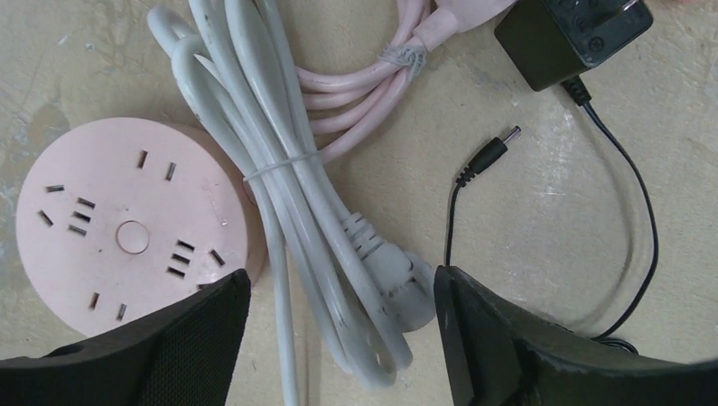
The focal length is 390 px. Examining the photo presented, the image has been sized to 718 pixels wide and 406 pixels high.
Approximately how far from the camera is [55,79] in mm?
190

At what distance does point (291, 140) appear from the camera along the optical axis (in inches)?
5.69

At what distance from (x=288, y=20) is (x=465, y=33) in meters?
0.08

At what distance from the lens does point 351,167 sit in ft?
0.60

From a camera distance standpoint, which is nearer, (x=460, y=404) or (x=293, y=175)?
(x=460, y=404)

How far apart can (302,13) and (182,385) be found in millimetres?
155

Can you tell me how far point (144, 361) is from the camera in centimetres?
7.4

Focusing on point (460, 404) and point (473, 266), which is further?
point (473, 266)

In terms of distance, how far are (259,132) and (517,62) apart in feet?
0.37

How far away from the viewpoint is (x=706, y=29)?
0.536 feet

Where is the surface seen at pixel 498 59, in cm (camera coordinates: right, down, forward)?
(6.2, -6.4, 17.1)

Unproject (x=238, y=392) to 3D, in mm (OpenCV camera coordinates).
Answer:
(-63, 99, 202)

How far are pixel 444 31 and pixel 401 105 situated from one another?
3.6cm

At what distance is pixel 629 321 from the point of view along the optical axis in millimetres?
181

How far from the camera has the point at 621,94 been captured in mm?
169

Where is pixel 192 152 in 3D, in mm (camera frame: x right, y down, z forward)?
(-67, -20, 158)

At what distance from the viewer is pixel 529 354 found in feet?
0.23

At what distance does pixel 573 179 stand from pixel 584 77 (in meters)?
0.04

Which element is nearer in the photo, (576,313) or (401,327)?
(401,327)

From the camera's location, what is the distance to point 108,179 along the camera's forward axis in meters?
0.16

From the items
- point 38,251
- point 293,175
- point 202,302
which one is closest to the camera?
point 202,302

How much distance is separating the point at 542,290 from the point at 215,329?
14.8 cm

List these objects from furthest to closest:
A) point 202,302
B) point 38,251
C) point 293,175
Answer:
point 38,251
point 293,175
point 202,302
